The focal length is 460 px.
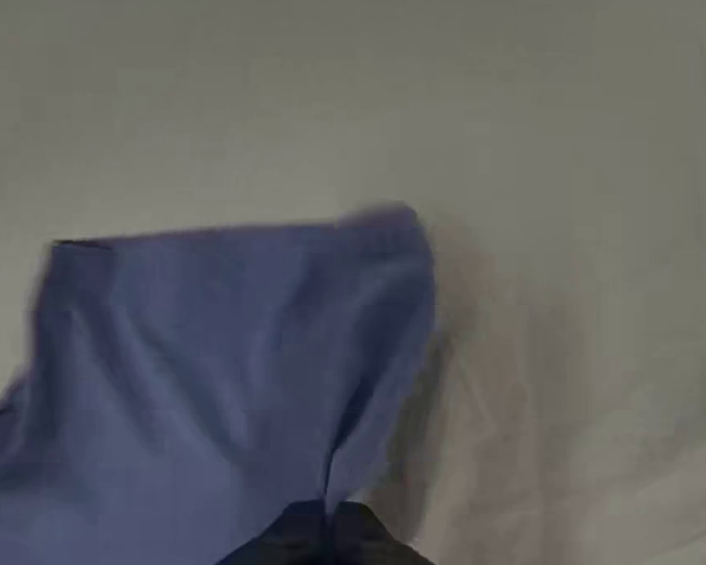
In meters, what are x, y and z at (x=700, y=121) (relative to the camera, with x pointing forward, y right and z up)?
(0.241, 0.230, 0.109)

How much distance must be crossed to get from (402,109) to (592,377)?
162 millimetres

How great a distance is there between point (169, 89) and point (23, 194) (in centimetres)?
10.7

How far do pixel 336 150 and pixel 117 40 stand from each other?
0.212m

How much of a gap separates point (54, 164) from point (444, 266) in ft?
0.730

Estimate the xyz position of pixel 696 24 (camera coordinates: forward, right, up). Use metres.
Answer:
(0.309, 0.316, 0.239)

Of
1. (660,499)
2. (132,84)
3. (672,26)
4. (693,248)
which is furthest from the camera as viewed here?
(672,26)

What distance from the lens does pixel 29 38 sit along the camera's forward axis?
0.308 m

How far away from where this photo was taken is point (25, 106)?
258mm

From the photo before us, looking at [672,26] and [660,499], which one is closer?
[660,499]

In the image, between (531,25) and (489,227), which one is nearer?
(489,227)

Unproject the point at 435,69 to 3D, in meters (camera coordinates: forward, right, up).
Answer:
(0.254, 0.049, 0.125)

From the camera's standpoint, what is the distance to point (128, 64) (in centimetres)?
27.0

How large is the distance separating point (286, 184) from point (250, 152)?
3.0cm

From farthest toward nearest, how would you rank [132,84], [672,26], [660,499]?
[672,26] > [132,84] > [660,499]

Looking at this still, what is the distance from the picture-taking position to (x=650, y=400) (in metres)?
0.165

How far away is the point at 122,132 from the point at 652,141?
0.307m

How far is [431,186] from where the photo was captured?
0.212m

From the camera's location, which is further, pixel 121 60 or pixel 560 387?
pixel 121 60

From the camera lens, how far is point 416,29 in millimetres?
276

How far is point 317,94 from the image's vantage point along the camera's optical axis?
244 millimetres

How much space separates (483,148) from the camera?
0.734 feet

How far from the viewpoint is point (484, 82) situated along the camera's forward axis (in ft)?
0.818
